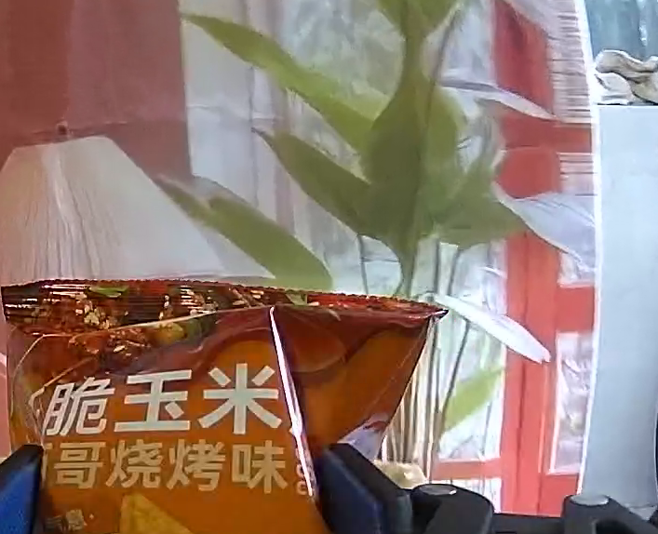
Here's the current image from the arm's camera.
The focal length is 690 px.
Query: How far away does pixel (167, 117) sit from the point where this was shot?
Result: Depth: 0.533 m.
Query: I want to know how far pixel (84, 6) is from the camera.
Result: About 0.505 m.
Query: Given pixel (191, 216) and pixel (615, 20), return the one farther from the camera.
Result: pixel (615, 20)
